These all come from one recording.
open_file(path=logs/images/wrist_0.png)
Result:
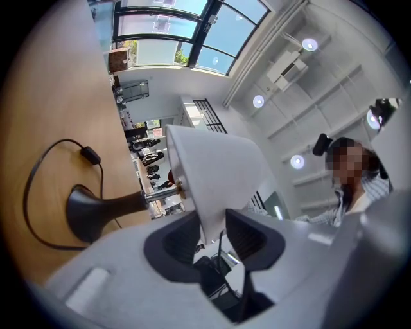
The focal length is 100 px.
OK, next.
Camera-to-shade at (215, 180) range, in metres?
0.11
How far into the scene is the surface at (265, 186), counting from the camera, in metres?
3.36
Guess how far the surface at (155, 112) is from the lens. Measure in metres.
3.47
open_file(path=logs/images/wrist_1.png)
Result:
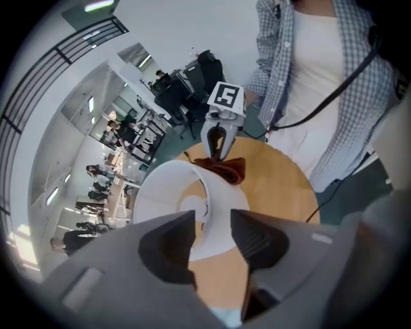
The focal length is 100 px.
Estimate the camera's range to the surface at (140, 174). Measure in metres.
2.55
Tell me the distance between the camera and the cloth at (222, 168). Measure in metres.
0.24
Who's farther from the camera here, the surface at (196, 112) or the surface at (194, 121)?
surface at (194, 121)
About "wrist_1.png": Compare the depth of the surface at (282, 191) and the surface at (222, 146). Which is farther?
surface at (282, 191)
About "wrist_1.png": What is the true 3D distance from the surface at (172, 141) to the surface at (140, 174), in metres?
1.58
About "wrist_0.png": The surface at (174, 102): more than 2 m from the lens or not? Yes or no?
yes
